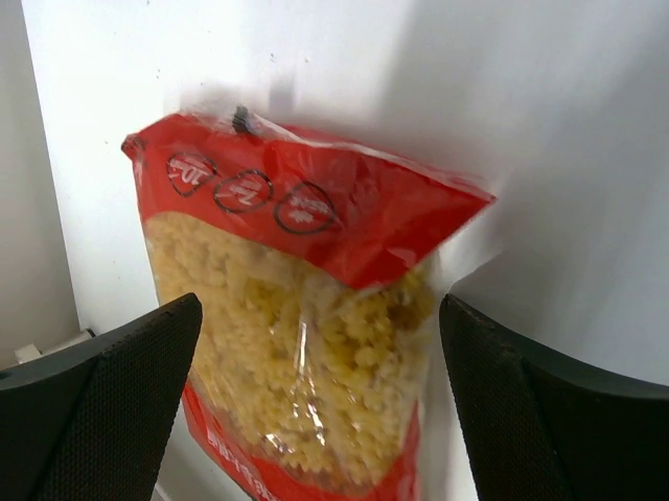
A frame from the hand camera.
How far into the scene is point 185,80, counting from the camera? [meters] 0.201 meters.
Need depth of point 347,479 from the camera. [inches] 6.1 inches.
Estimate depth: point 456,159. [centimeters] 13.0 centimeters.
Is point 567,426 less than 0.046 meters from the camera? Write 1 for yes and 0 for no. 0
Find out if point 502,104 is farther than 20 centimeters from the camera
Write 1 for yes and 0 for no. 0
